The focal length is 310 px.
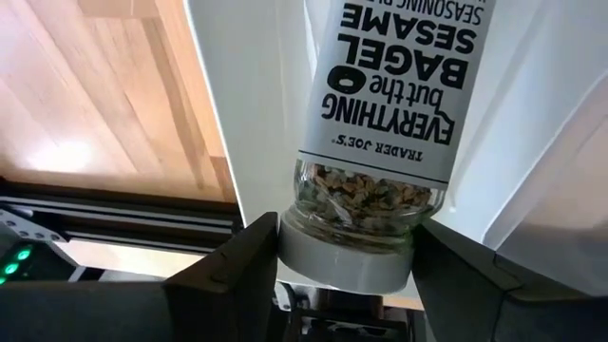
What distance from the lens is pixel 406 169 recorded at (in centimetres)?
8.3

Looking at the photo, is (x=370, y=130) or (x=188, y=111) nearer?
(x=370, y=130)

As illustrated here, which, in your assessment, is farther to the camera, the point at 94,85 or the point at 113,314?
the point at 94,85

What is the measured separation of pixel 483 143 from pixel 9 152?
1.301 ft

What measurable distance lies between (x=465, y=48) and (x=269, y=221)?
0.240 ft

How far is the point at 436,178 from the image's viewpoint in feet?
0.272

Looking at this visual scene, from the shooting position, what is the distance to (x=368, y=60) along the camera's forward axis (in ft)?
0.264

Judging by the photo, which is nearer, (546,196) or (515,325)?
(515,325)

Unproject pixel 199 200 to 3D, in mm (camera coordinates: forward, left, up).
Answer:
(292, 103, -25)

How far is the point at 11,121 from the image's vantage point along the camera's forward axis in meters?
0.252

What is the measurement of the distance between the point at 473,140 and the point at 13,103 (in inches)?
13.34

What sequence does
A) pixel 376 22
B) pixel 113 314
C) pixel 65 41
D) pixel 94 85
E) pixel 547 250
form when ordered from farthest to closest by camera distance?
pixel 547 250 > pixel 94 85 > pixel 65 41 > pixel 376 22 > pixel 113 314

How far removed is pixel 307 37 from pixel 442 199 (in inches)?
4.64

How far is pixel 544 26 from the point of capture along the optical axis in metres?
0.146

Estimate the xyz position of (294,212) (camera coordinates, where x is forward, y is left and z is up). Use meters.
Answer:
(0.093, 0.004, -0.011)

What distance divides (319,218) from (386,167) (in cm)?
2.4

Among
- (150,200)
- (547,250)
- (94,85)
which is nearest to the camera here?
(94,85)

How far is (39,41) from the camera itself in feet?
0.638

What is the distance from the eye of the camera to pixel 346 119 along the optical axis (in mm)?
82

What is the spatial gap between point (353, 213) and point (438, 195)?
0.024 meters

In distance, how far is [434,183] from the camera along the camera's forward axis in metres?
0.083

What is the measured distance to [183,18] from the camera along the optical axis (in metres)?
0.171

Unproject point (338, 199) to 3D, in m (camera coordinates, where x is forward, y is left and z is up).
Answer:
(0.086, -0.009, -0.007)
